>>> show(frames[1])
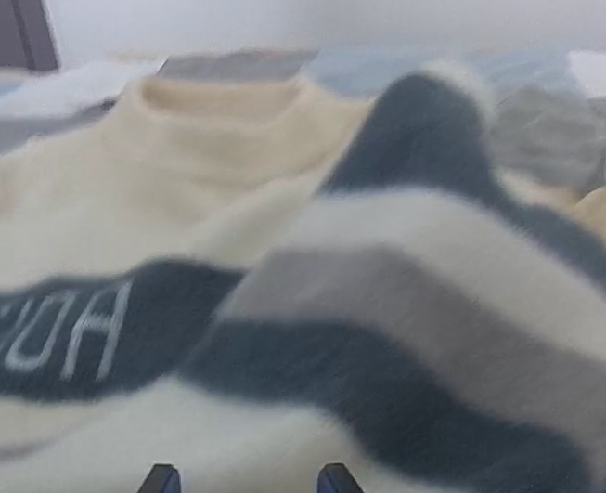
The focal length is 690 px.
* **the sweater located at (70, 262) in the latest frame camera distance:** 36.4 centimeters
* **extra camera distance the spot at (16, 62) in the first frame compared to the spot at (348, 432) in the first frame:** 111.4 centimeters
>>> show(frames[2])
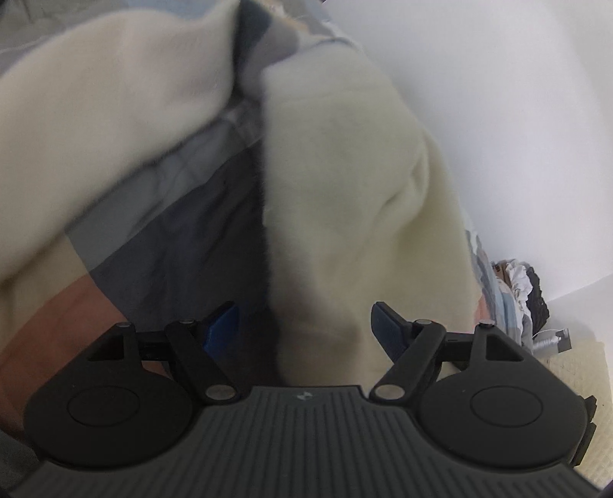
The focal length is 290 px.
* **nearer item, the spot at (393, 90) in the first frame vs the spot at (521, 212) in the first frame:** The spot at (521, 212) in the first frame
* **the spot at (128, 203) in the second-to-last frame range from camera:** 41.6 centimeters
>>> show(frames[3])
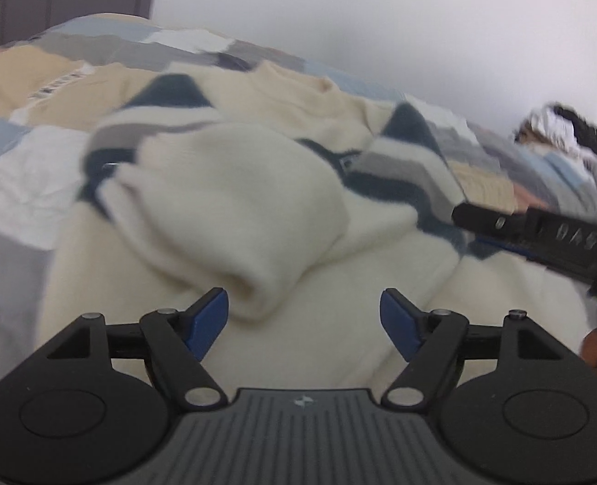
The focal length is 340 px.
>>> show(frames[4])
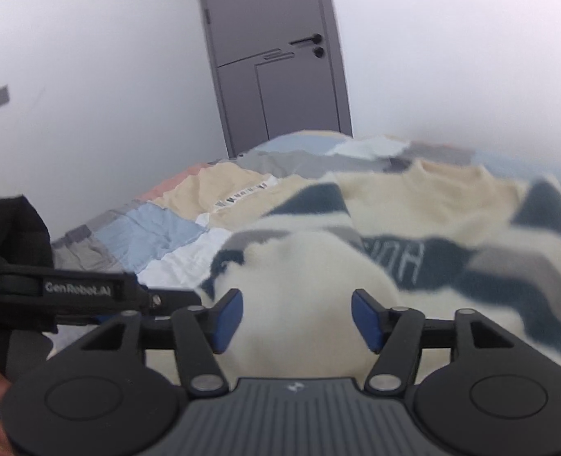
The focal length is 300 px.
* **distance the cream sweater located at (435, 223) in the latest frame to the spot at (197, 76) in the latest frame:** 180.2 centimeters
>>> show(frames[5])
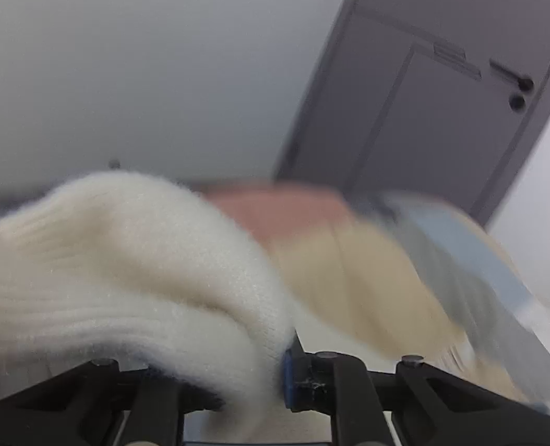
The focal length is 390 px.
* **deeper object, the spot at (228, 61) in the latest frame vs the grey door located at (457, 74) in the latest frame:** The spot at (228, 61) in the latest frame
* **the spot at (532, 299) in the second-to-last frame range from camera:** 17.9 centimeters
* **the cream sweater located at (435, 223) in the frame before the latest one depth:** 36.3 centimeters
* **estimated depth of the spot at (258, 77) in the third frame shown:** 46.3 centimeters
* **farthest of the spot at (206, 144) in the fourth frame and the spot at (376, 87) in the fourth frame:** The spot at (206, 144) in the fourth frame
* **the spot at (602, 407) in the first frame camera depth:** 21.2 centimeters
